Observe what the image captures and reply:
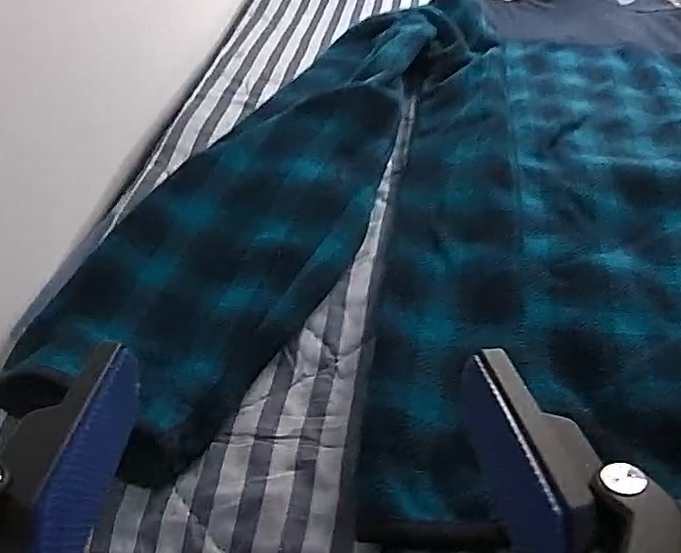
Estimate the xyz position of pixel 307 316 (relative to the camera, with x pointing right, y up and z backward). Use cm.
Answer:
(-1.8, -2.3, -35.0)

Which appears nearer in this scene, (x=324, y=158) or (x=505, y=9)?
(x=324, y=158)

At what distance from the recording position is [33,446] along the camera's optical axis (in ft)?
0.262

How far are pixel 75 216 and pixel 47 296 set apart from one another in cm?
6.6

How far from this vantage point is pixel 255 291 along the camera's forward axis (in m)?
0.353

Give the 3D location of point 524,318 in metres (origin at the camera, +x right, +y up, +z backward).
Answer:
(0.104, -0.025, -0.335)

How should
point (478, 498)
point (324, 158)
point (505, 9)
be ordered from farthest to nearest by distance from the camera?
point (505, 9), point (324, 158), point (478, 498)

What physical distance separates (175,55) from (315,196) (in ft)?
0.770

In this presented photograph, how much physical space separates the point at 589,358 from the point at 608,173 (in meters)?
0.175

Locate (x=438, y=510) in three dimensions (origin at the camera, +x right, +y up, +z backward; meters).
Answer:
(0.045, -0.106, -0.261)

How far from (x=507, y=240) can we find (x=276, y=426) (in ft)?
0.597

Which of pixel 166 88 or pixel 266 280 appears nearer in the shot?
pixel 266 280

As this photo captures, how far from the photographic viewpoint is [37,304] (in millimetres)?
355

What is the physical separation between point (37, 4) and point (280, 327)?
241mm

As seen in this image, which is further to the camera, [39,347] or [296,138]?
[296,138]

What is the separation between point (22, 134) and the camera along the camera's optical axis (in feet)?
1.052

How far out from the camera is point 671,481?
26.7cm

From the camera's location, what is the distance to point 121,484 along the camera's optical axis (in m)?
0.274

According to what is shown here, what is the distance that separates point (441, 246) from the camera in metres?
0.381

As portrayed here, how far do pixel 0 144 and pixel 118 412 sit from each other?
269 millimetres

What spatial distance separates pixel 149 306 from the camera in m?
0.346

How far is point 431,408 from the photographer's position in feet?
0.976

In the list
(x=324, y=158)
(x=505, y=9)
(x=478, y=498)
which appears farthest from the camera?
(x=505, y=9)
